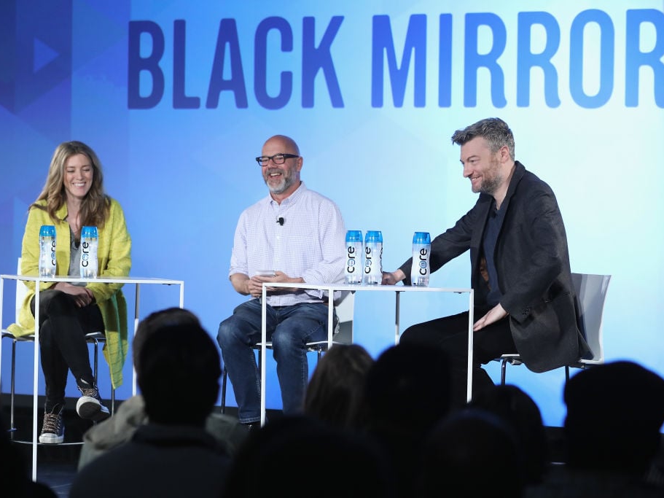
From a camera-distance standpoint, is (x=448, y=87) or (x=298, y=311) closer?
(x=298, y=311)

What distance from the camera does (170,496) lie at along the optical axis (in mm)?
3285

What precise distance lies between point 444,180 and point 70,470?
3.48 metres

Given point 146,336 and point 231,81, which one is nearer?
point 146,336

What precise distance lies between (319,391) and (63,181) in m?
5.17

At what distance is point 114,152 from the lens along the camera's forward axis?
40.5ft

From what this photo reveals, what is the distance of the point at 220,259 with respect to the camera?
12012 millimetres

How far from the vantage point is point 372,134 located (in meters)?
11.5

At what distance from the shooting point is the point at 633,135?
10.6 metres

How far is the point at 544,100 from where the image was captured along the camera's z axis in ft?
35.7

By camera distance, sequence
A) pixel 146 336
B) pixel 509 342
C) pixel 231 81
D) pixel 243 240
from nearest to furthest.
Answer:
pixel 146 336
pixel 509 342
pixel 243 240
pixel 231 81

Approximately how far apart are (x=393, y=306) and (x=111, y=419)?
7236mm

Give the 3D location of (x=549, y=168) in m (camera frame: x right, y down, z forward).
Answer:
(1.25, -0.46, 10.88)

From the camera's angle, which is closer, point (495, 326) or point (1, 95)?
point (495, 326)

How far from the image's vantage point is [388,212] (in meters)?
11.4

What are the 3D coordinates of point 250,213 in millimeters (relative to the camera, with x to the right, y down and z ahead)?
(-416, -182, 9698)

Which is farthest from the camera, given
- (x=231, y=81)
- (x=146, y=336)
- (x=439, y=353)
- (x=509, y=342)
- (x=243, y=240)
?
(x=231, y=81)

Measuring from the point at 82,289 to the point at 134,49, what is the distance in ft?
11.8

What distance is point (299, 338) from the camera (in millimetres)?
8532

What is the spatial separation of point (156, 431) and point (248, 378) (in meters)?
5.30

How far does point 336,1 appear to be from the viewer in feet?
37.8

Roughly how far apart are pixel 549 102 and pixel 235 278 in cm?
256

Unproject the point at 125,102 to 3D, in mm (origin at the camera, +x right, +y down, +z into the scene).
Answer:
(-1331, -946, 12296)
